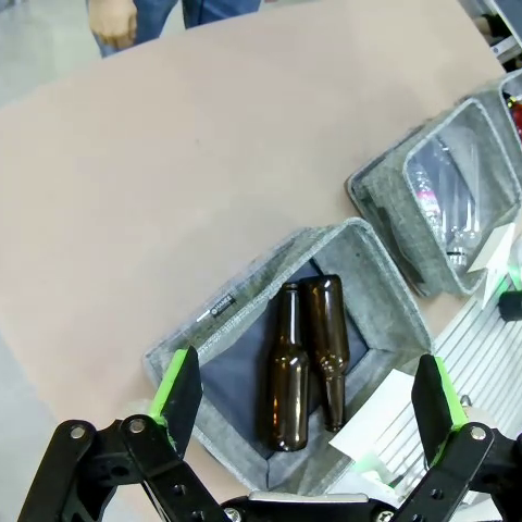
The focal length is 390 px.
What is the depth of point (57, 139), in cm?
40.7
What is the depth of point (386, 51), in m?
0.657
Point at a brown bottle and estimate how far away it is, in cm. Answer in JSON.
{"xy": [289, 364], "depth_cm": 45.3}
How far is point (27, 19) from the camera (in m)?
1.171
